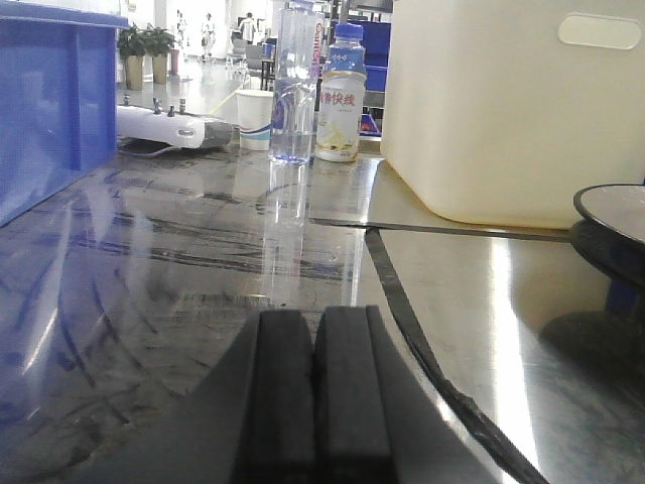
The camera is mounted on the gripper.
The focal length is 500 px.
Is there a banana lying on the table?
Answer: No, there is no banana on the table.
how far the paper cup at (254, 120) from the point at (497, 466)
(Unit: cm)
Answer: 58.9
Need the farther of the point at (399, 463) and the point at (414, 193) from the camera.
Answer: point at (414, 193)
depth from camera for the paper cup at (254, 120)
(Unit: cm)
Answer: 71.8
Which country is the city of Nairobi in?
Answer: Kenya
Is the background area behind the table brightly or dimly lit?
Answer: Brightly lit
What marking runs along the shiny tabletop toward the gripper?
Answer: A dark black stripe runs along the tabletop toward the gripper.
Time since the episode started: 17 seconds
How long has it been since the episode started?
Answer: 17 seconds
